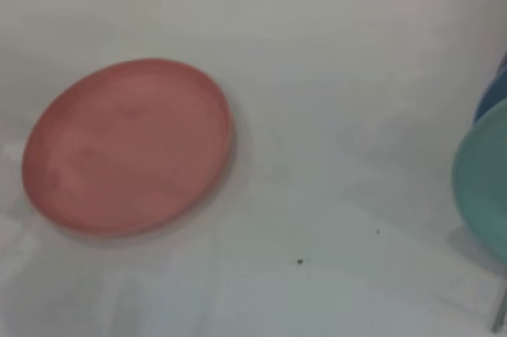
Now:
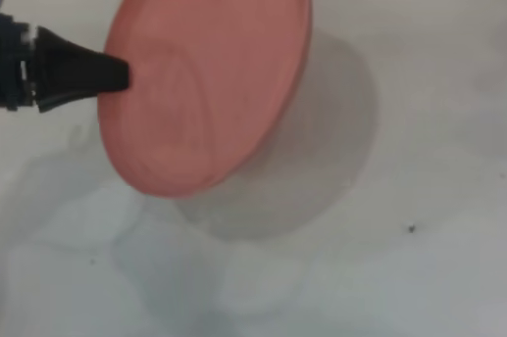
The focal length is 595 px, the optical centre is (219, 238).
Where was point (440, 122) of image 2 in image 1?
[334, 187]
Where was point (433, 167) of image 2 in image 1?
[324, 220]
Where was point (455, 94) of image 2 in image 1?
[349, 167]
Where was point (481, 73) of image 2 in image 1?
[372, 156]
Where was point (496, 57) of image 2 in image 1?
[385, 146]
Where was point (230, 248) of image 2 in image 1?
[138, 255]
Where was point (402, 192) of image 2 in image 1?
[296, 235]
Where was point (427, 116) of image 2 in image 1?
[325, 179]
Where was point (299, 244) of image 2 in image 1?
[202, 262]
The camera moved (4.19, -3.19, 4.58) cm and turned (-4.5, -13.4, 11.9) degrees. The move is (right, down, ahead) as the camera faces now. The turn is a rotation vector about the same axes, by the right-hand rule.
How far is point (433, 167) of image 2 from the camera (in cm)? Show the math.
Match in image 1: (324, 220)
Lens distortion: small
Without the rotation = (324, 220) rotated by (4.5, 13.4, -11.9) degrees = (465, 132)
Disparity in y = 132 - 167 = -35 px
Pixels from centre = 132 - 238 = -106 px
Depth = (focal length * move down - pixels from centre * move ahead) / disparity = (595 * (-3.19) - (-106) * 4.58) / (-35) = (-1898.05 - (-485.48)) / (-35) = -1412.57 / (-35) = 40.4 cm
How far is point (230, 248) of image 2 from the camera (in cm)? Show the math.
Match in image 1: (138, 255)
Lens distortion: small
Without the rotation = (138, 255) rotated by (4.5, 13.4, -11.9) degrees = (277, 210)
Disparity in x = 277 - 230 = 47 px
Pixels from centre = 277 - 219 = 58 px
Depth = (focal length * move right - pixels from centre * move ahead) / disparity = (595 * 4.19 - 58 * 4.58) / 47 = (2493.05 - 265.64) / 47 = 2227.41 / 47 = 47.4 cm
